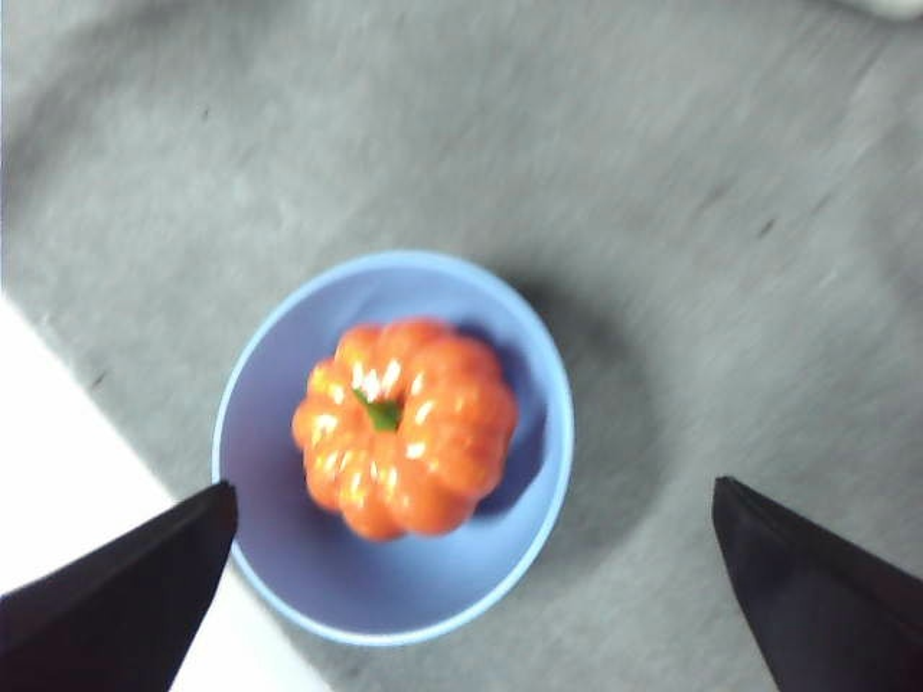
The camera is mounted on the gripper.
lateral offset of the pumpkin at x=405, y=424 from the gripper fingers? [mm]
left 23 millimetres
does the gripper need to shift right to line up with the bowl at x=261, y=483
no
How far does the hand have to reach forward to get level with the bowl at x=261, y=483? [mm]
111 millimetres
